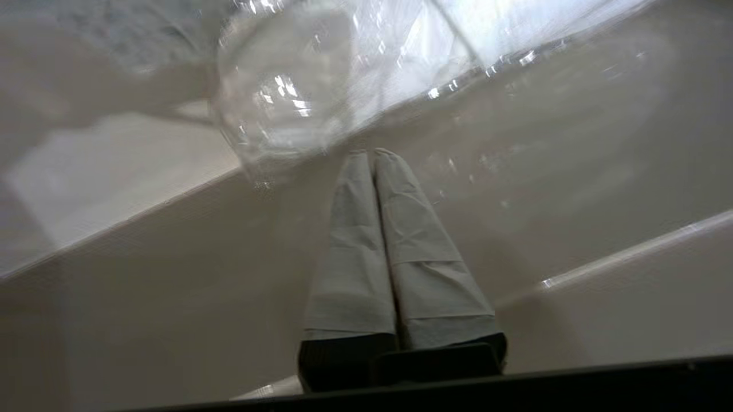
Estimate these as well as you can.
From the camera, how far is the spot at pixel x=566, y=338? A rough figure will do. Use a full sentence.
The camera depth at the spot at pixel x=566, y=338 is 0.21 m.
